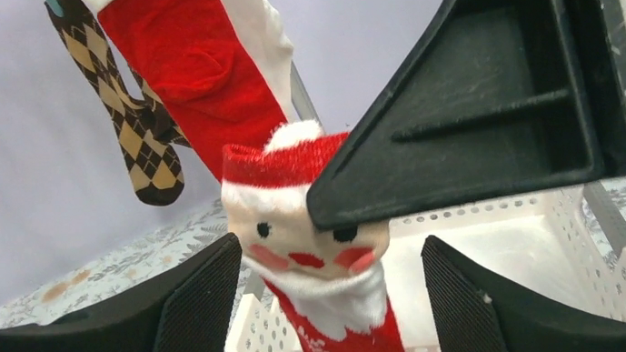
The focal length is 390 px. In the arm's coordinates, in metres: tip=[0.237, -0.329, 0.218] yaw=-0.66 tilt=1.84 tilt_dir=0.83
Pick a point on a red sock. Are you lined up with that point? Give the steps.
Red sock: at (164, 19)
Where the gripper would land, going straight down: (333, 243)
Gap right in the picture ≈ -0.098 m
Gap up in the picture ≈ 0.174 m
Picture right, in the arm's axes = (cos(yaw), sin(yaw)) = (cos(-0.66), sin(-0.66)) = (0.790, -0.613)
Picture up, in the arm's axes = (-sin(yaw), cos(yaw)) = (0.613, 0.790)
Move = gap right * picture right + gap up * picture up = -0.098 * (0.790, -0.613) + 0.174 * (0.613, 0.790) = (0.029, 0.198) m
Goal = tip + move = (0.237, -0.329) + (0.029, 0.198) = (0.266, -0.131) m
Distance to move = sqrt(0.029^2 + 0.198^2) = 0.200 m
Lined up (within 0.02 m)? 0.200 >= 0.02, so no
